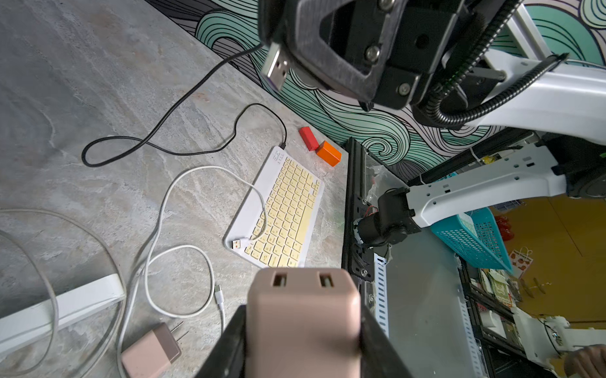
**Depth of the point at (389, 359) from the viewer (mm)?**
65mm.

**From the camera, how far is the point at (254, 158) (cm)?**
45.1cm.

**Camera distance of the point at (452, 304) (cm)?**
62.9cm.

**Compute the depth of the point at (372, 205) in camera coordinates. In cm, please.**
60.7cm.

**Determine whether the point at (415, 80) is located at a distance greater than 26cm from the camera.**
No.

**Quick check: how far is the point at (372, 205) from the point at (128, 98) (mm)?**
570mm.

